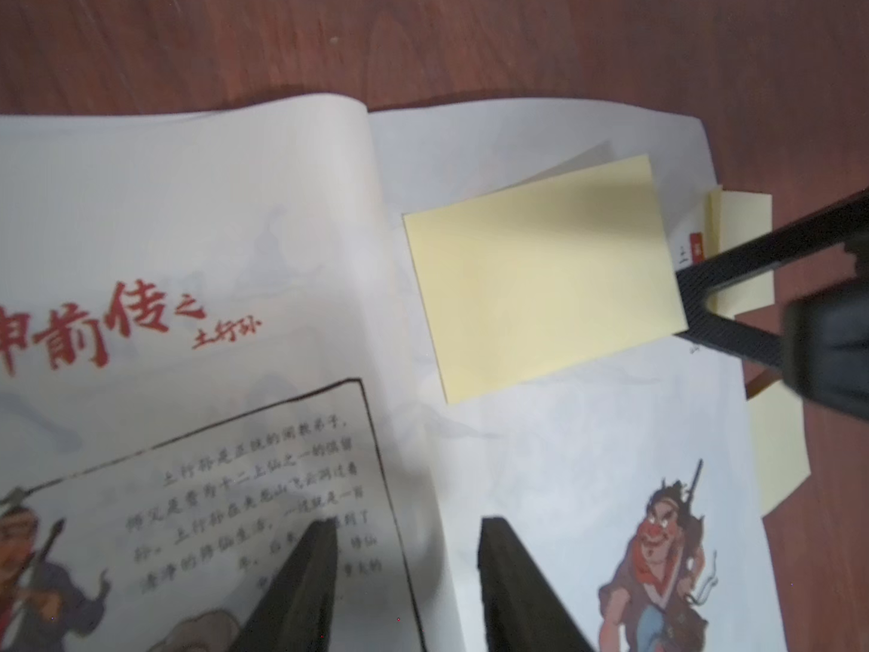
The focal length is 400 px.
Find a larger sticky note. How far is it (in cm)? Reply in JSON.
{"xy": [542, 262], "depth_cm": 12.5}
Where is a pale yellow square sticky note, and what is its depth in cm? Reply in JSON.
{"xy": [777, 406], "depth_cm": 19.7}
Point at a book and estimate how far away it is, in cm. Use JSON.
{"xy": [144, 381], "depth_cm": 8.3}
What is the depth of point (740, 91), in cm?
19.2
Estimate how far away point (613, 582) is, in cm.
14.0
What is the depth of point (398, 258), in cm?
10.8
